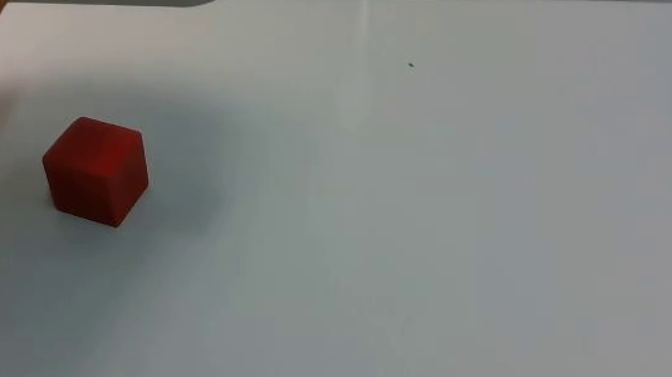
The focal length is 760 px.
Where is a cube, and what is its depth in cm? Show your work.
Pixel: (94, 165)
Endpoints: (44, 156), (147, 184)
Size in pixels = sqrt((147 - 44)^2 + (184 - 156)^2) = 107 px
True size ≈ 7.6 cm
Distance from the camera = focal length * true size / size in pixels = 760 * 7.6 / 107 = 54.0 cm
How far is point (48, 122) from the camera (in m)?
0.606
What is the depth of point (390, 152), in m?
0.590
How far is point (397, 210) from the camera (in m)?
0.547
